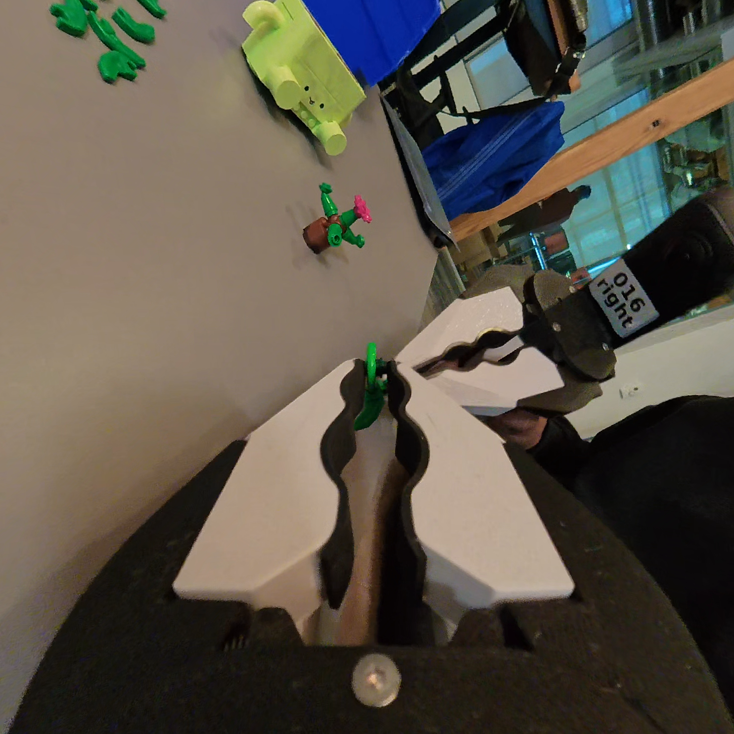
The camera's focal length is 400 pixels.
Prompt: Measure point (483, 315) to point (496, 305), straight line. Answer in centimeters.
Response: approx 1.5cm

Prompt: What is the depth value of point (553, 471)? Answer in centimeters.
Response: Point (553, 471) sits about 33.9cm away.

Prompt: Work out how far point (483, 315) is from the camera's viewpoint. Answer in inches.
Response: Depth: 8.0in.

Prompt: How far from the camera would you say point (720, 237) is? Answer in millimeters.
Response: Approximately 177mm.

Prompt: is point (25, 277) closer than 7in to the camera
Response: yes

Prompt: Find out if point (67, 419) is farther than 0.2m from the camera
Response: no

